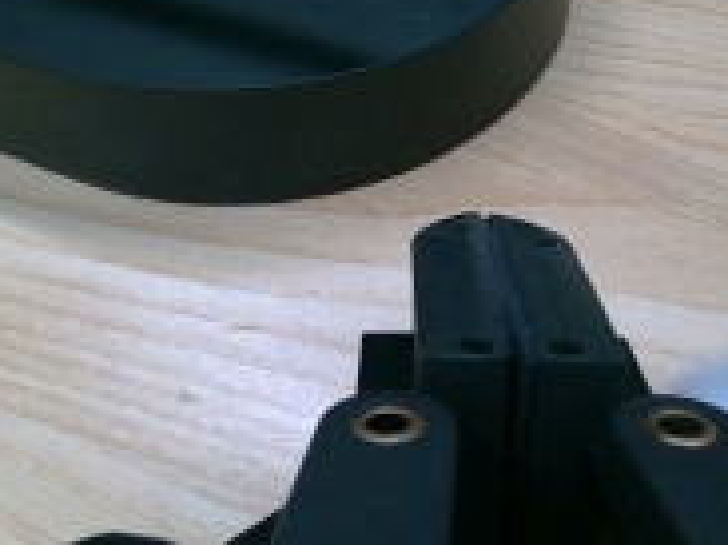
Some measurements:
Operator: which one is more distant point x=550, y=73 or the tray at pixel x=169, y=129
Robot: point x=550, y=73
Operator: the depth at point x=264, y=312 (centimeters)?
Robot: ~15.6 cm
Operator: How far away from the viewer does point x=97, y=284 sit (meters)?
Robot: ~0.162 m
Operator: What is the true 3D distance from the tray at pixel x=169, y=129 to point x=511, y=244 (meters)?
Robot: ~0.080 m
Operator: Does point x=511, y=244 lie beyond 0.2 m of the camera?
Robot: no
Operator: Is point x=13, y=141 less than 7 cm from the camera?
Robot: no
